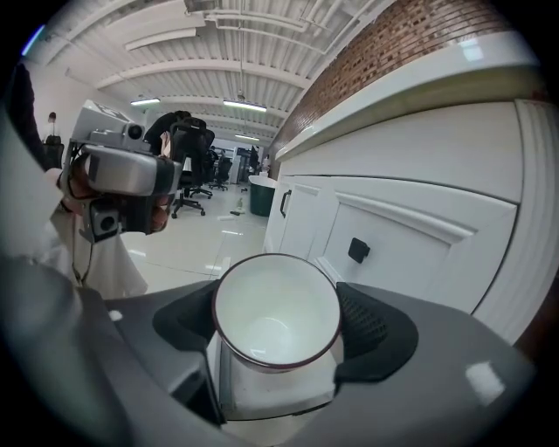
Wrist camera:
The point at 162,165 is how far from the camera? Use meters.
Somewhere near 0.066 m.
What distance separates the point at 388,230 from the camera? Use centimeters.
Depth: 15.0 cm.
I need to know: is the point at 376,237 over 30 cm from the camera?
nope
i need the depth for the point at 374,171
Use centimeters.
Roughly 17.7 cm from the viewpoint.
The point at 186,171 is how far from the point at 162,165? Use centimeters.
approx 212.5 cm
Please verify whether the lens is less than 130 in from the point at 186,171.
yep
